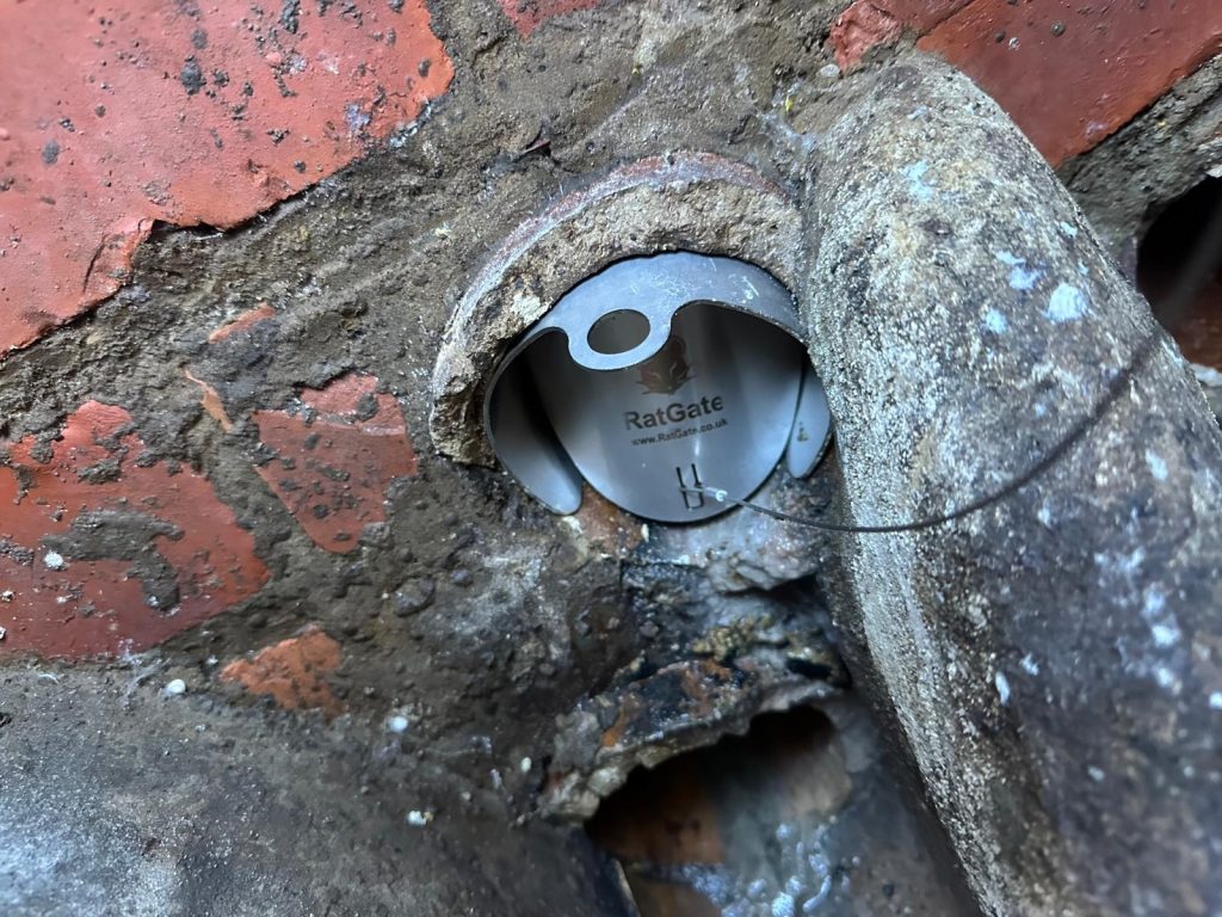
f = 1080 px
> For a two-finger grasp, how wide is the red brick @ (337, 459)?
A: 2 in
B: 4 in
A: 2 in
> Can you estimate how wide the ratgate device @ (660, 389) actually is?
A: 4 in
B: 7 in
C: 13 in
A: 4 in
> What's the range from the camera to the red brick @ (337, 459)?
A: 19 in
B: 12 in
B: 12 in
